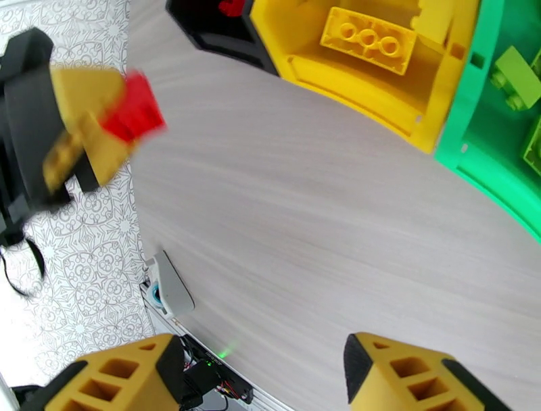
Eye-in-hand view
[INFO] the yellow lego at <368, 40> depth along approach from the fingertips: 13 centimetres
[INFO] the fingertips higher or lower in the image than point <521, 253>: Lower
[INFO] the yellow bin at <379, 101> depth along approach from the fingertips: 10 centimetres
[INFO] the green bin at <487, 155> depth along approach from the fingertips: 5 centimetres
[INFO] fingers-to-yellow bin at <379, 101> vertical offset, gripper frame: Up 7 centimetres
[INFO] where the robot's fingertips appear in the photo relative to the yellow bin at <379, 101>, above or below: Below
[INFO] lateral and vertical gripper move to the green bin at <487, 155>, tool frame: Right 11 centimetres; up 6 centimetres
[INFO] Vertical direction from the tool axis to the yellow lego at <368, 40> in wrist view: Up
